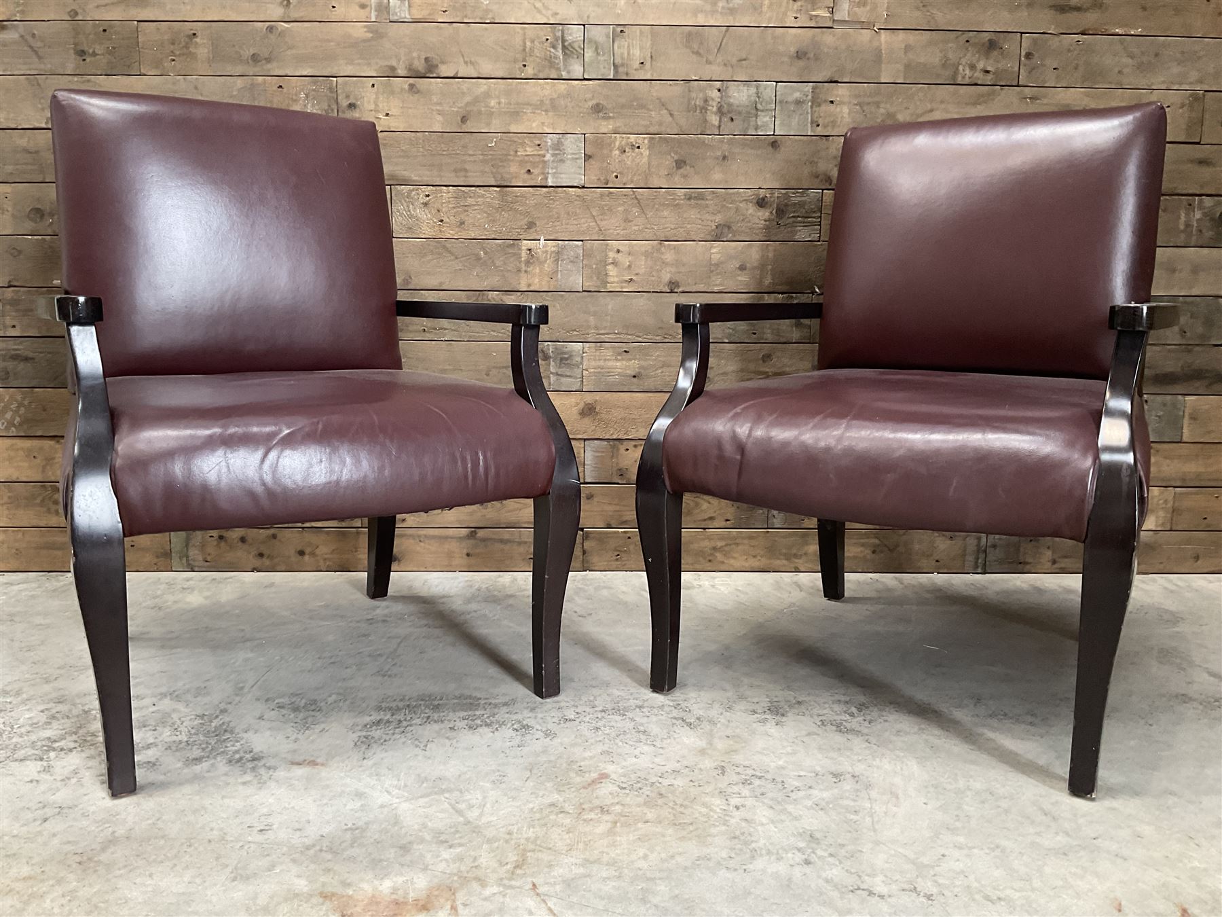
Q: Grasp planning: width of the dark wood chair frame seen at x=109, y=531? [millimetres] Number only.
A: 568
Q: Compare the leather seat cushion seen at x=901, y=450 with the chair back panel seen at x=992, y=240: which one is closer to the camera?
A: leather seat cushion
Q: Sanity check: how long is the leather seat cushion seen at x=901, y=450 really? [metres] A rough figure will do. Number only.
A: 0.56
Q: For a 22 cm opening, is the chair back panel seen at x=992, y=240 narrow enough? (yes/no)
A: no
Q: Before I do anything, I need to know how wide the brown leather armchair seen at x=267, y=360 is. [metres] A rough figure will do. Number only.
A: 0.54
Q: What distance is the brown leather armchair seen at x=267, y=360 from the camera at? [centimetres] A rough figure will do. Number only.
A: 211
